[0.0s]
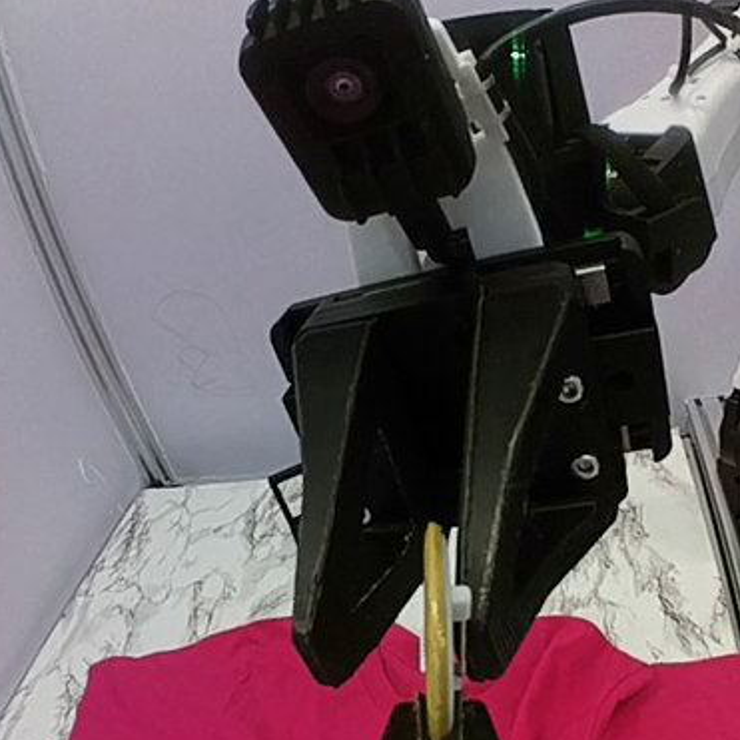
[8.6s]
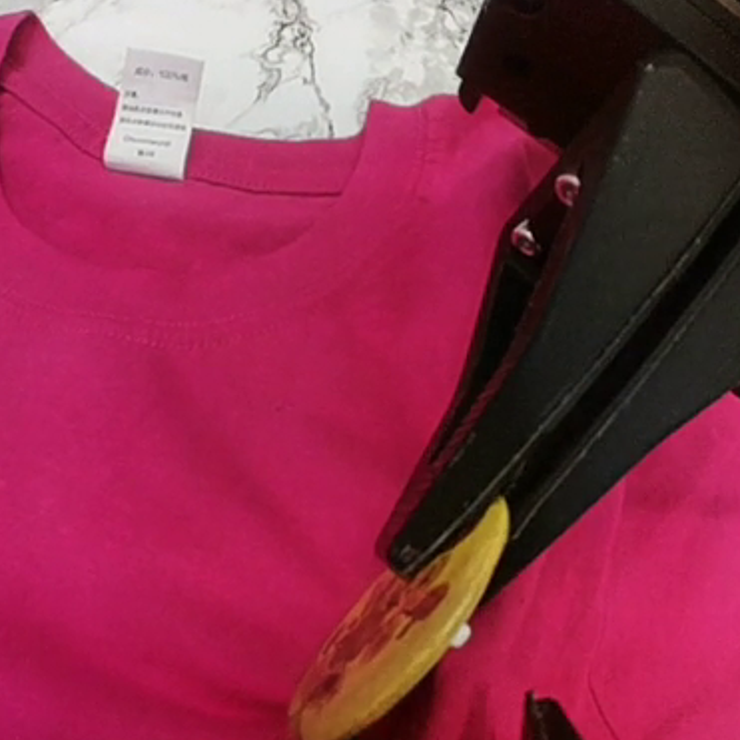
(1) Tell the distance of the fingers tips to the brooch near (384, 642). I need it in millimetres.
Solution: around 21 mm
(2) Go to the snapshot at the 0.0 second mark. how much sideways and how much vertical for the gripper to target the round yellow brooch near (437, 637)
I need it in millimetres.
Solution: left by 1 mm; up by 19 mm
